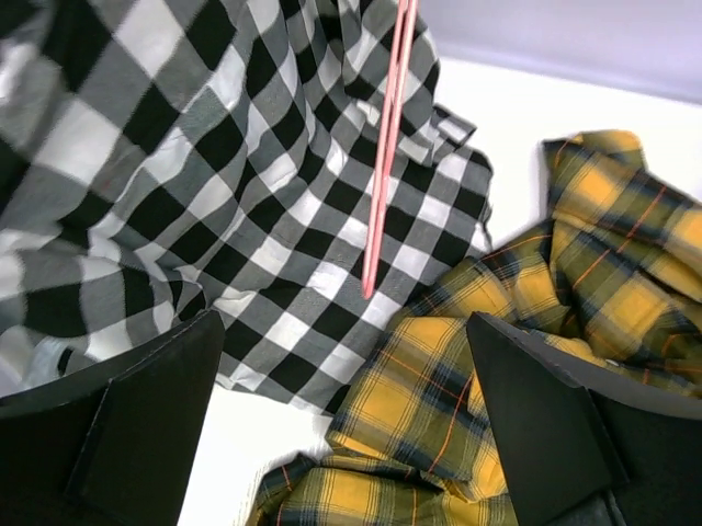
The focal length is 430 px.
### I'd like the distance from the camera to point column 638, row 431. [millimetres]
64 mm.

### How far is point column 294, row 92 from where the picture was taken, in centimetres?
43.6 cm.

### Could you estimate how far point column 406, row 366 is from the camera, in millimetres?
464 mm.

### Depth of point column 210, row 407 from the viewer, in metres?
0.486 m.

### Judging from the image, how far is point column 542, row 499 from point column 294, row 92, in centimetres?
42.4 cm.

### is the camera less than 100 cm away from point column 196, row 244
Yes.

